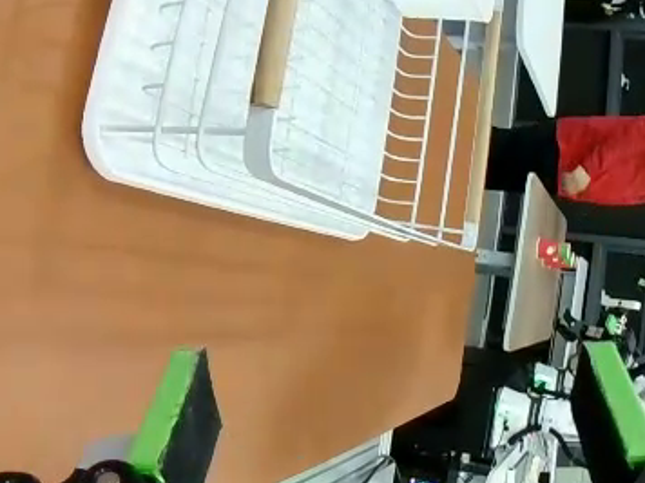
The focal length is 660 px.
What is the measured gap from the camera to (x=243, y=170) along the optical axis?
0.516 metres

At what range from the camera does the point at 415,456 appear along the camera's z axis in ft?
7.132

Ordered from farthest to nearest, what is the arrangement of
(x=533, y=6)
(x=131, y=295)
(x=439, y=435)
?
(x=439, y=435) → (x=533, y=6) → (x=131, y=295)

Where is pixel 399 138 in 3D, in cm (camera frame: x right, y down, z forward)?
(9.6, -12.9, 81.4)

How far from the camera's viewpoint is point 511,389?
2.175 meters

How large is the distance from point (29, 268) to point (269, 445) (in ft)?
1.094

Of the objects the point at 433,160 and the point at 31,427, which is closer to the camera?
the point at 31,427

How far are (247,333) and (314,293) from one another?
11.9 cm

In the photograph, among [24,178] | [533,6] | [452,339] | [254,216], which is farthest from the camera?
[533,6]

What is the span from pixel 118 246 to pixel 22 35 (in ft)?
0.490

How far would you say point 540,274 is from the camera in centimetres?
245.2

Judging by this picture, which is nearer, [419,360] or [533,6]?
[419,360]

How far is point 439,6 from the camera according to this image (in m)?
0.629

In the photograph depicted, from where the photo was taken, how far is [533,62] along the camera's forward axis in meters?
1.387

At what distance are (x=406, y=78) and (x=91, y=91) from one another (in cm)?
52.2

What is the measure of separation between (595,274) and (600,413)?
15.500 feet

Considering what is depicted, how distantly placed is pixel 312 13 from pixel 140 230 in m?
0.280

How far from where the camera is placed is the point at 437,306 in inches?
41.45

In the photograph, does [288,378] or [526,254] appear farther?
[526,254]

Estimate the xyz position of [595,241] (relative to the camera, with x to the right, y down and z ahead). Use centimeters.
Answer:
(197.5, 2.4, 450.2)

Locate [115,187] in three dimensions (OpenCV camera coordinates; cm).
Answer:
(-13.2, -3.3, 40.3)

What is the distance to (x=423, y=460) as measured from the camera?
2.161m

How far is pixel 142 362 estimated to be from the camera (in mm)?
444
